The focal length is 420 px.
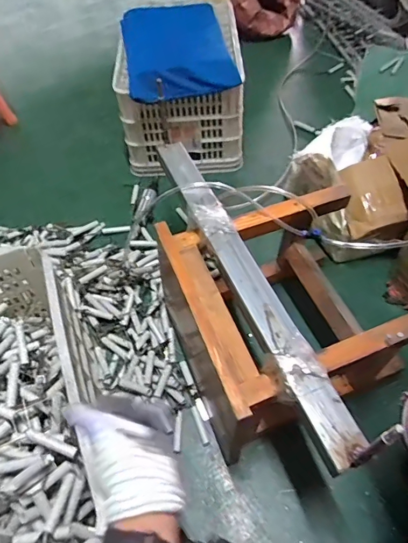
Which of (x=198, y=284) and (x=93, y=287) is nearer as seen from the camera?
(x=198, y=284)

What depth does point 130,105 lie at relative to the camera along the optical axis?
112.4cm

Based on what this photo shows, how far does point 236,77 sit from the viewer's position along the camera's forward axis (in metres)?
1.031

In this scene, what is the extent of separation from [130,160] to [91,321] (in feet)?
1.817

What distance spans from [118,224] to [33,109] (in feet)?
2.111

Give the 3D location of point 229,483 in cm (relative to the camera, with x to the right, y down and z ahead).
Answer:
(4.8, 40.3, 80.0)

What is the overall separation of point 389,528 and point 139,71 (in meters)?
1.161

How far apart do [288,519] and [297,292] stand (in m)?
0.458

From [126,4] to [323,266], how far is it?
1.722 m

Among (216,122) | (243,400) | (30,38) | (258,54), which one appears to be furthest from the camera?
(30,38)

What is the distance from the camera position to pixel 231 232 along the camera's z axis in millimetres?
764

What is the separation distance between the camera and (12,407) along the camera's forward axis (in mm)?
644

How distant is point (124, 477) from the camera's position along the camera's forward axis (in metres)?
0.380

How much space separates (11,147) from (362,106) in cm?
120.0

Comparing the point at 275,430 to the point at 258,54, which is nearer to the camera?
the point at 275,430

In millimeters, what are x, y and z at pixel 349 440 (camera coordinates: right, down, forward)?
(189, 220, 549)

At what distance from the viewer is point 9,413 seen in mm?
637

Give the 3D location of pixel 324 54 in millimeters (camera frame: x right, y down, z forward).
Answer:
(455, -823, 1594)

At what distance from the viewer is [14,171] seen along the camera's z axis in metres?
1.328

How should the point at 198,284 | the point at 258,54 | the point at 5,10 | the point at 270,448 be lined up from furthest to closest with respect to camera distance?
the point at 5,10 → the point at 258,54 → the point at 270,448 → the point at 198,284

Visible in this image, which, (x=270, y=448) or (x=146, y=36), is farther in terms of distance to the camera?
(x=146, y=36)

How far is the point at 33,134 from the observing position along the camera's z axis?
1421 millimetres

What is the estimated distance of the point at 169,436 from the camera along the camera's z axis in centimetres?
83.6
